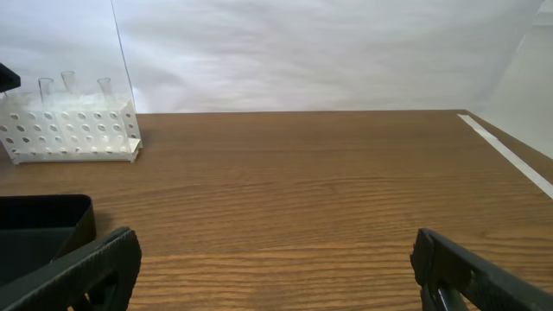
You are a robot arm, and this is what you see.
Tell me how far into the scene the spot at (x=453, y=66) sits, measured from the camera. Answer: 623 millimetres
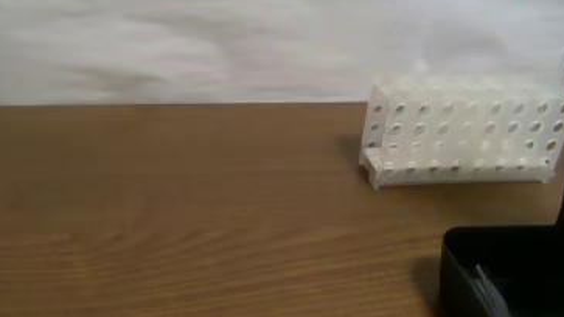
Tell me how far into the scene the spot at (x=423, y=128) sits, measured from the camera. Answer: 466 millimetres
